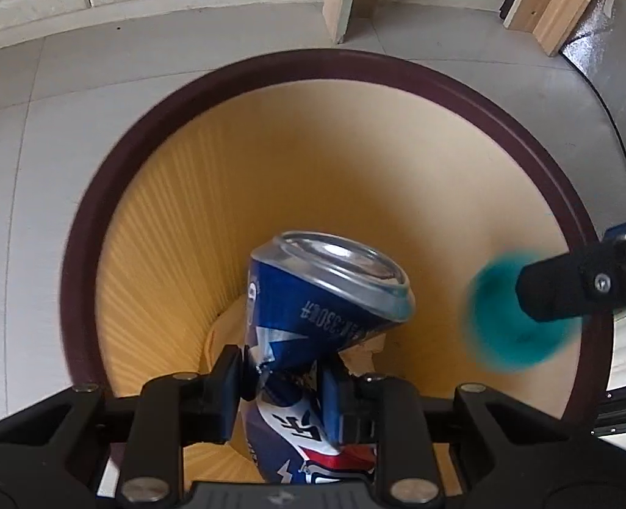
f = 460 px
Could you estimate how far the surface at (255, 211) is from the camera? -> 31.7 cm
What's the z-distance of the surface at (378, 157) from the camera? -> 28.6 cm
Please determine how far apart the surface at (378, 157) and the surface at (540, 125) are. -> 82.9 cm
